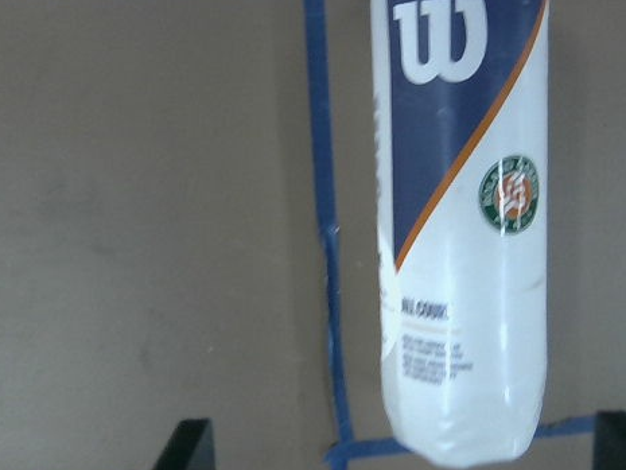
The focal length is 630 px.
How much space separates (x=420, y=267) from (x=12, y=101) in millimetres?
195

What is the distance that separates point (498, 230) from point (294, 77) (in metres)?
0.117

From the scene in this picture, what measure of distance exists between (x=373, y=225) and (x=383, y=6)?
0.103 metres

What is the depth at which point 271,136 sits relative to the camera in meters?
0.293

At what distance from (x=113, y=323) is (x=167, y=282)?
0.032 metres

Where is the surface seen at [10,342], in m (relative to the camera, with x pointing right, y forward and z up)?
(-0.142, 0.305, -0.050)

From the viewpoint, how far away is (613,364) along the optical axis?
1.064ft

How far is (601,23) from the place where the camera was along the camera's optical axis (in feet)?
0.957

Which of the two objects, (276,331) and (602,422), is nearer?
(602,422)

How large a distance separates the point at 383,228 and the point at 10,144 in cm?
17.2

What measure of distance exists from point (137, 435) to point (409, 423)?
5.33 inches

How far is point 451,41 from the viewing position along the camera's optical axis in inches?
9.36

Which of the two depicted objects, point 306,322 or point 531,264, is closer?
point 531,264

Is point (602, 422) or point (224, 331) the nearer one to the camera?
point (602, 422)

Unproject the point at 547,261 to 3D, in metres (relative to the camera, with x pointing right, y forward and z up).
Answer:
(0.119, 0.312, -0.014)

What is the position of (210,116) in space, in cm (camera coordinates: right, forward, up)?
(-4.7, 29.1, 5.5)

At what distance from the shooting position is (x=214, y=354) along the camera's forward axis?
31.1 centimetres

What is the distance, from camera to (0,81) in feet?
0.931

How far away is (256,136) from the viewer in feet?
0.962

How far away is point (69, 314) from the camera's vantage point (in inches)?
11.96

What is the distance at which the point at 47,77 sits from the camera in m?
0.284

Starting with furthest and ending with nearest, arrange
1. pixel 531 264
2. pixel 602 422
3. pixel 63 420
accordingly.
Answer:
pixel 63 420, pixel 531 264, pixel 602 422

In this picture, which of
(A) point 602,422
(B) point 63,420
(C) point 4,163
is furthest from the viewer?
(B) point 63,420
